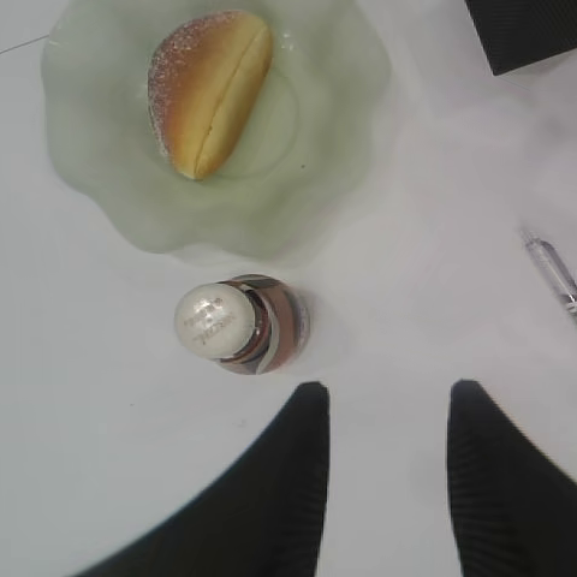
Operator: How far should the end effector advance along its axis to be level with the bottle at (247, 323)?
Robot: The bottle at (247, 323): 12.6 cm.
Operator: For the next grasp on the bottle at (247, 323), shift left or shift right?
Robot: Left!
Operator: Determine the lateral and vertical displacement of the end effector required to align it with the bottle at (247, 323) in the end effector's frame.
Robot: You'd move 5.9 cm left and 4.0 cm down.
